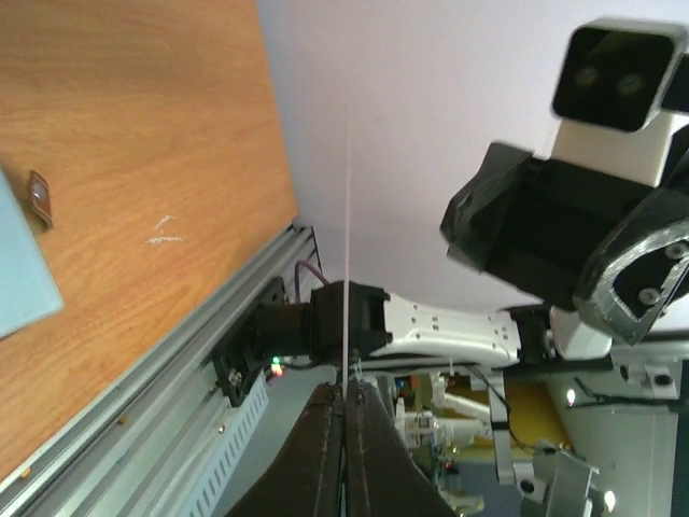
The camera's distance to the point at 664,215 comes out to 0.151 meters.
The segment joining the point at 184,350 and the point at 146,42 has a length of 0.269 meters.
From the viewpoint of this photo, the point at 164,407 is 0.333 meters away.
